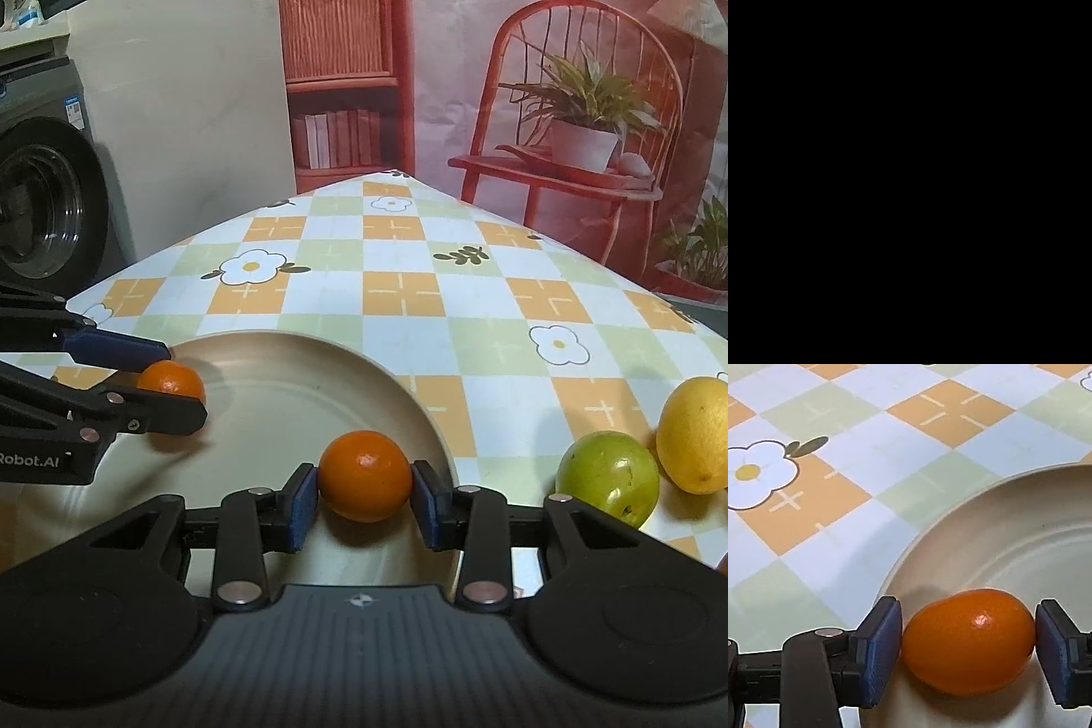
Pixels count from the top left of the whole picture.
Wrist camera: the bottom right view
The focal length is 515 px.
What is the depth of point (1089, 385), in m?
0.337
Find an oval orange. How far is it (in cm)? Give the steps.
Location: (968, 640)
Opposite edges: (968, 590), (968, 697)
Span in pixels = 697 − 590 = 107 px
Real span ≈ 3.3 cm
Depth = focal length × real span ÷ span in pixels = 515 × 3.3 ÷ 107 = 15.9 cm
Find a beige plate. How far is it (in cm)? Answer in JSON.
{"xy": [1043, 507], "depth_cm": 22.1}
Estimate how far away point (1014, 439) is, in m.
0.288
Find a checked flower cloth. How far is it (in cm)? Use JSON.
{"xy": [852, 411], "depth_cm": 30.4}
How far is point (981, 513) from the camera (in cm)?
21.0
